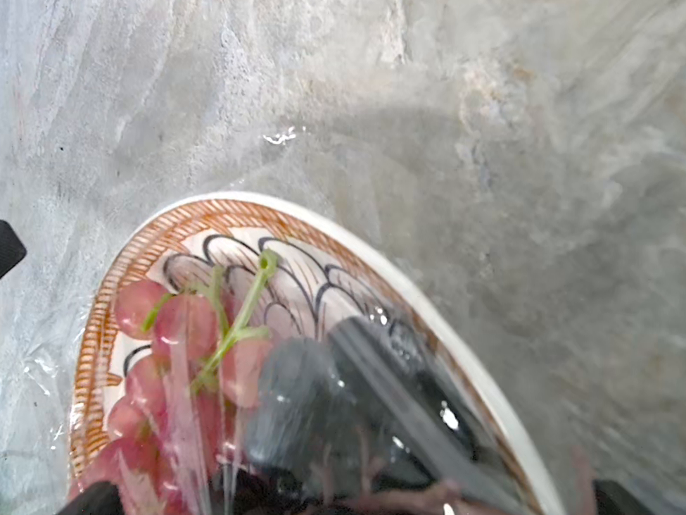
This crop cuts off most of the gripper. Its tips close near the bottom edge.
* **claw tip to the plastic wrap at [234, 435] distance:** 4.6 centimeters
